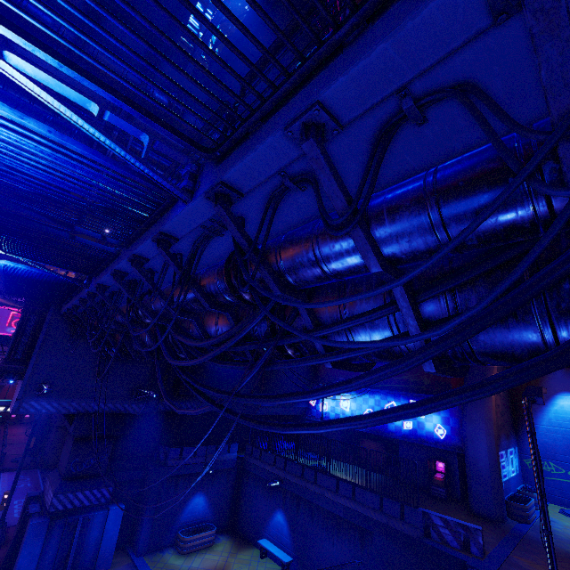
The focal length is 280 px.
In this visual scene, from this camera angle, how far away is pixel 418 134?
103 inches

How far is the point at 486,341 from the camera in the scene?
2996 mm

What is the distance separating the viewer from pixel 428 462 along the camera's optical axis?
17766 millimetres

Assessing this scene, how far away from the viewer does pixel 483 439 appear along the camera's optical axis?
15.6m

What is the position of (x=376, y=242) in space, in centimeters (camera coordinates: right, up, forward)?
(91, 42, 284)

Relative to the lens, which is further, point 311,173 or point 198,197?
point 198,197

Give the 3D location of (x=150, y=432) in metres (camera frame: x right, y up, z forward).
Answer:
(-8.84, -9.72, 18.80)

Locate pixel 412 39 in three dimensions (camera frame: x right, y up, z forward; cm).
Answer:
(84, 160, 186)

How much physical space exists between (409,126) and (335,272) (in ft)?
5.38

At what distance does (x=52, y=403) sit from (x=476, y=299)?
18.6 meters

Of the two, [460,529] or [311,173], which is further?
[460,529]

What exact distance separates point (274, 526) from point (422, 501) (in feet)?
28.5

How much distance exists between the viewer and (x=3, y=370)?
13.6 meters

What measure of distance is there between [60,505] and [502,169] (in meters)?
21.1

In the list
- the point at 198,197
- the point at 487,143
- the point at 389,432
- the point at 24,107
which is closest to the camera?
the point at 487,143

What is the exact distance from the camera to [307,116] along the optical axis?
2.40m

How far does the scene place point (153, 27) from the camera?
7.29ft

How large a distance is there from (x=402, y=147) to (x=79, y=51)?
2998mm

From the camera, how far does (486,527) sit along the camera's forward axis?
533 inches

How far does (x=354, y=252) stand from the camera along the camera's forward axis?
3105mm

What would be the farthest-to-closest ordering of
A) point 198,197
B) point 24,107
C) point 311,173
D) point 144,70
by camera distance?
point 144,70
point 24,107
point 198,197
point 311,173

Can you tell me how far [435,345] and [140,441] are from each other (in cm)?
2111

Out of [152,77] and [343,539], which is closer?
[152,77]
